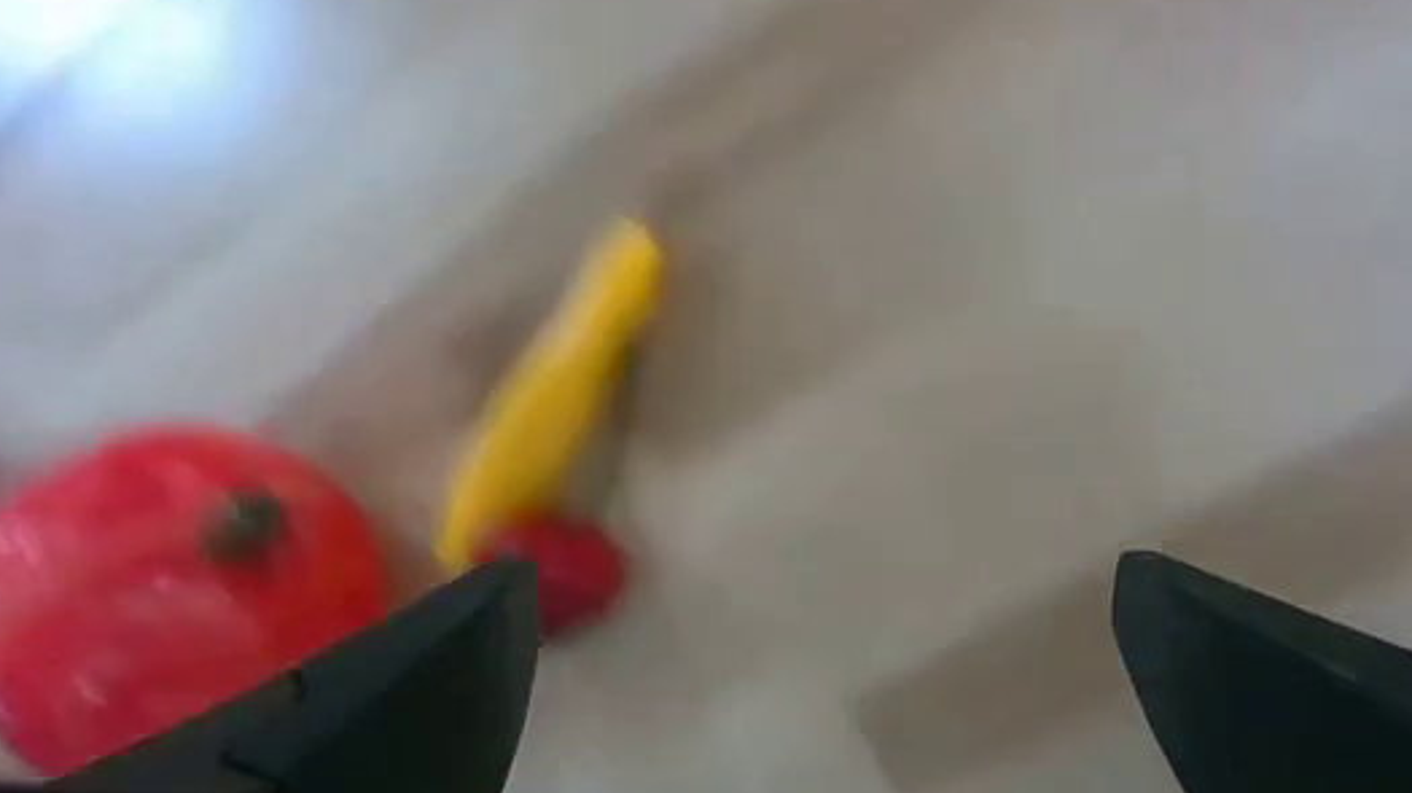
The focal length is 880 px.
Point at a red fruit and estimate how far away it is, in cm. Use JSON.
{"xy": [568, 547], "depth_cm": 13.9}
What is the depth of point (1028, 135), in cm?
13.1
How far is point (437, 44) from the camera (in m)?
0.158
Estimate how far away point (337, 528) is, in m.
0.141
